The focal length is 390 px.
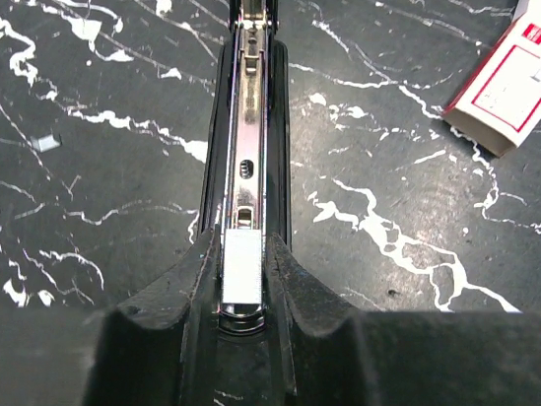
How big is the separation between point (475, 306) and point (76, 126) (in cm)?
22.9

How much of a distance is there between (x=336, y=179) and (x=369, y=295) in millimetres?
60

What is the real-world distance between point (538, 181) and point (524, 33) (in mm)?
76

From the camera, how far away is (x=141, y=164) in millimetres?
206

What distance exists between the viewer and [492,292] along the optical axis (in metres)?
0.20

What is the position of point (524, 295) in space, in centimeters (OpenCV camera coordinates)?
(12.3, 4.5, 19.4)

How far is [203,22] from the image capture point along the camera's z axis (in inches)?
8.72

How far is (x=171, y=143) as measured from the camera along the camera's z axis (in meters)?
0.21

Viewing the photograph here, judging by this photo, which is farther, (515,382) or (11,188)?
(11,188)

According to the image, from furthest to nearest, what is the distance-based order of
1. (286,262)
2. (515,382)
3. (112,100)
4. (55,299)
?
(112,100) → (55,299) → (286,262) → (515,382)

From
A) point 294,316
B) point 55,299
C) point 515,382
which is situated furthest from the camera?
point 55,299

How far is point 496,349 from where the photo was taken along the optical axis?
33mm

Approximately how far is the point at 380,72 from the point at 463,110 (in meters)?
0.05

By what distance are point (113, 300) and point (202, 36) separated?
0.15 meters

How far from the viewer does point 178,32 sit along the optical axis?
0.22 metres

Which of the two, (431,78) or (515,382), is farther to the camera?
(431,78)

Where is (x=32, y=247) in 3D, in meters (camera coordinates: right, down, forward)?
(-0.126, 0.024, 0.197)

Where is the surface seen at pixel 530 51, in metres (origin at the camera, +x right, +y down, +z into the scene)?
(0.132, -0.077, 0.200)

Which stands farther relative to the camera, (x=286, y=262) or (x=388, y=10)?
(x=388, y=10)

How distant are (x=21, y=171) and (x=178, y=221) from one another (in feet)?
0.31

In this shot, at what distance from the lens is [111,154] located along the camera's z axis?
0.21 metres

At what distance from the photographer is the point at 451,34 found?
22.0 cm

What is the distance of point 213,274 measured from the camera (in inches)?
3.86
